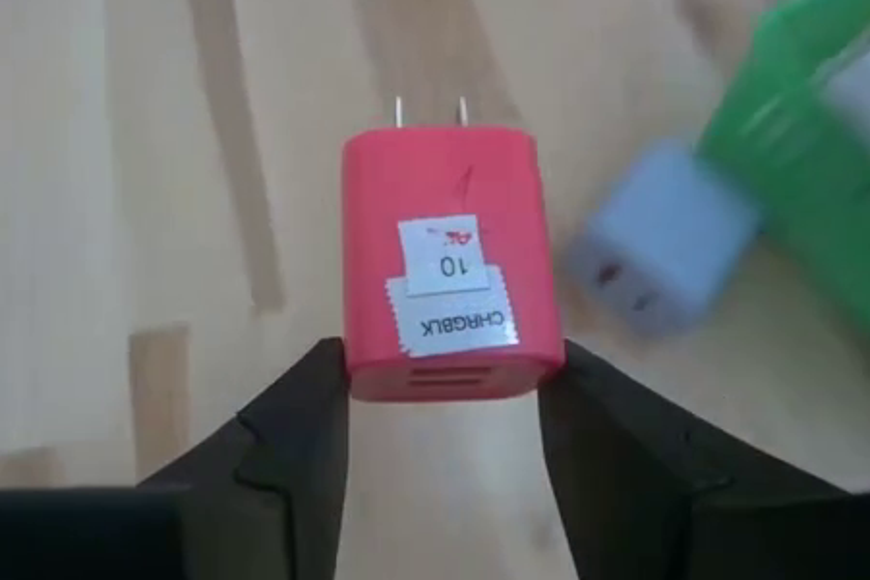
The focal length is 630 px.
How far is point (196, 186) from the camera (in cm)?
19.2
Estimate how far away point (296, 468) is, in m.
0.065
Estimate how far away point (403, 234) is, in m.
0.093
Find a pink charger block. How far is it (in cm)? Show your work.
Location: (445, 261)
Edge pixels: (447, 126), (456, 398)
Size in the image = √((456 - 447)² + (398 - 126)²) = 272 px
True size ≈ 4.3 cm
Distance = focal length · true size / size in the image = 630 · 4.3 / 272 = 10.0 cm
